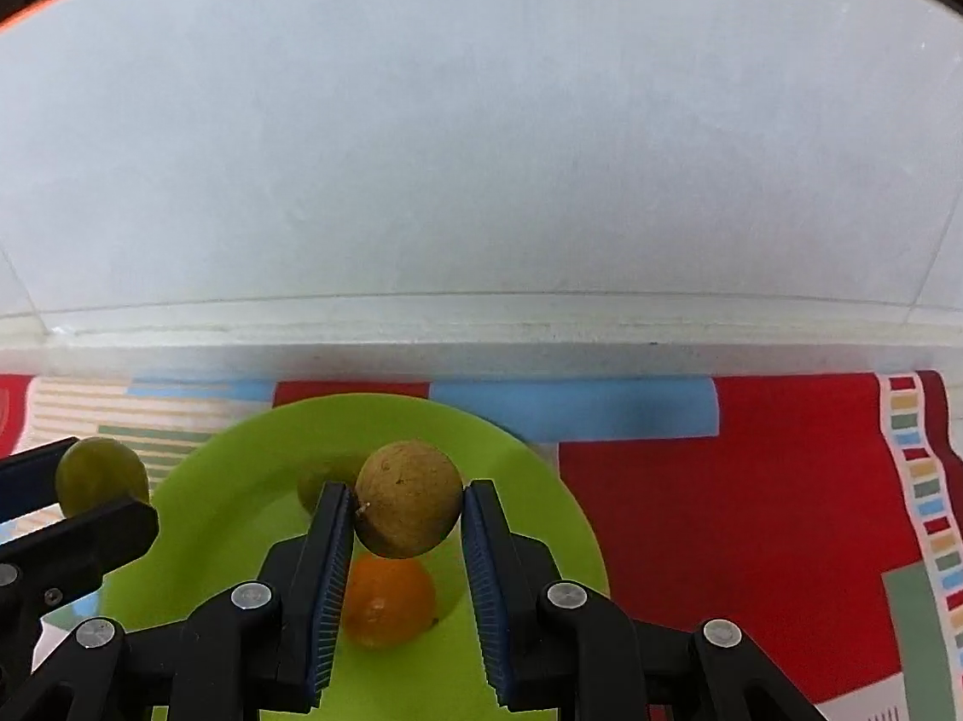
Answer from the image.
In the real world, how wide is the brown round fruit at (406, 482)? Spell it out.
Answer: Twenty-three millimetres
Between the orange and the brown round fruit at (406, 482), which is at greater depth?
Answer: The orange
